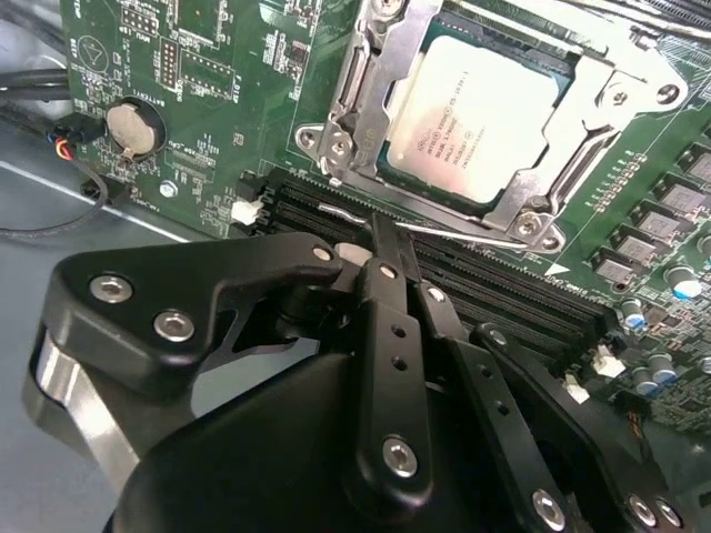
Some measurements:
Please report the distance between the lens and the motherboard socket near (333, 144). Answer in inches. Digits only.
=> 6.0
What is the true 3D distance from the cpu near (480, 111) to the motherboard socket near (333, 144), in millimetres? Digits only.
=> 50
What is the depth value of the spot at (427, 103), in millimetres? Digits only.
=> 134
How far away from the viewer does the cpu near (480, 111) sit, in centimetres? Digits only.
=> 13.1
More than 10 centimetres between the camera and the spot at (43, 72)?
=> yes
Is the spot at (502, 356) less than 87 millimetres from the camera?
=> no
